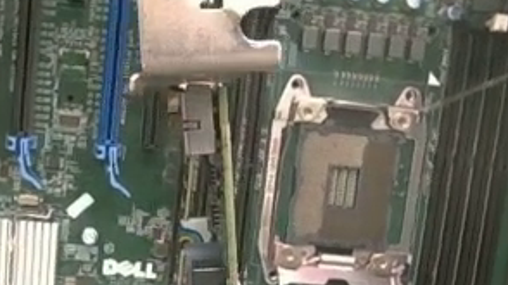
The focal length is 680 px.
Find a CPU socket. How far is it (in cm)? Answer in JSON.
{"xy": [342, 178], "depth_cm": 33.1}
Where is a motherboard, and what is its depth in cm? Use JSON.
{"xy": [54, 204], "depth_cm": 32.9}
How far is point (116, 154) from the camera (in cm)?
32.3
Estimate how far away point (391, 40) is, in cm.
32.2
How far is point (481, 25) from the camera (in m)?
0.322
